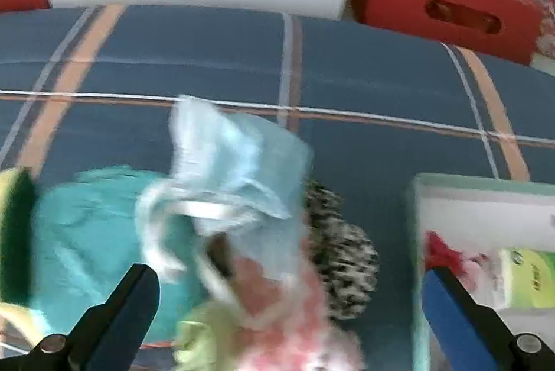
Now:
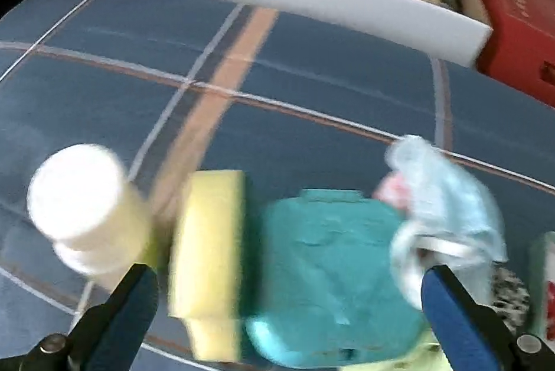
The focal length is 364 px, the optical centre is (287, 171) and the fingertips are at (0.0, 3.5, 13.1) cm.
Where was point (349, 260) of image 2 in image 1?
[102, 236]
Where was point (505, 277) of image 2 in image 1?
[345, 234]
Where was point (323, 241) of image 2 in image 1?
[77, 221]
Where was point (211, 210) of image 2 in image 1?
out of view
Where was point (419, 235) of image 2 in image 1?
[166, 200]
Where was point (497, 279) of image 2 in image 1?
[336, 238]
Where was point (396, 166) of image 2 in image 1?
[176, 131]
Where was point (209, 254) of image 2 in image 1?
out of view
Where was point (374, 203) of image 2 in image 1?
[145, 175]
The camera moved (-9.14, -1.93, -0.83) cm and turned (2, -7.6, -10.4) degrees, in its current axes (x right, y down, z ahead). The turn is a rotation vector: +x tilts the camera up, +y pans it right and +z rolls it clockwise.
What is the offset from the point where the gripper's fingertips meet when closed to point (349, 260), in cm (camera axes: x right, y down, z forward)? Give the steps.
Match in image 1: (102, 236)
Lens distortion: too large to triangulate
Depth by eye: about 15.6 cm
Right of the camera: about 2.8 cm
Down from the camera: about 4.0 cm
From the fingertips = (right, down, depth) - fingertips = (2.8, 4.0, 15.6) - (0.0, 3.5, 13.1) = (2.8, 0.5, 2.5) cm
Is that point where the fingertips would close? no
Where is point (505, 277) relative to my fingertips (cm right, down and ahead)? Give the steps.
Match in image 1: (345, 234)
Lens distortion: too large to triangulate
Depth by eye: about 20.0 cm
Right of the camera: about 14.3 cm
Down from the camera: about 6.9 cm
From the fingertips = (right, down, depth) - fingertips = (14.3, 6.9, 20.0) - (0.0, 3.5, 13.1) = (14.3, 3.4, 6.9) cm
Is that point where the fingertips would close? no
